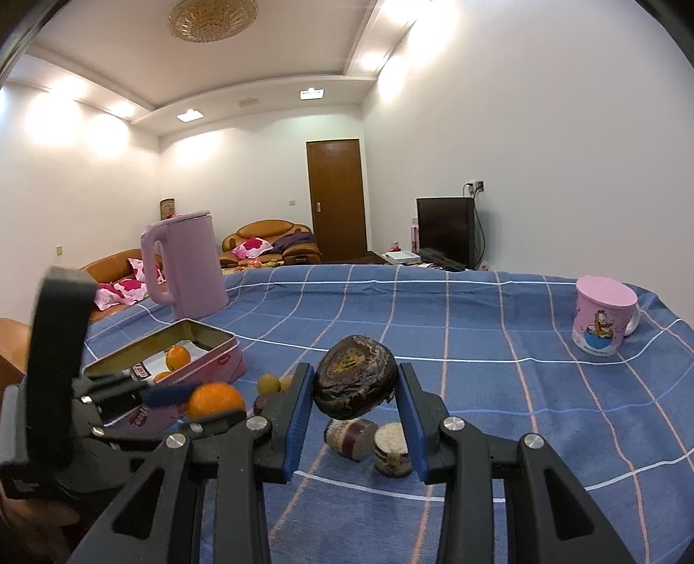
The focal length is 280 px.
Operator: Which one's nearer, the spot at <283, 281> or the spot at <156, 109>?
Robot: That would be the spot at <283, 281>.
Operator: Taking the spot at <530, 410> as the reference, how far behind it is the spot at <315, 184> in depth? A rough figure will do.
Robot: 13 ft behind.
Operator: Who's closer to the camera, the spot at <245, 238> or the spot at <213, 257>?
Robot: That's the spot at <213, 257>.
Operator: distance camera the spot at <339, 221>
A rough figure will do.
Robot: Around 15 ft.
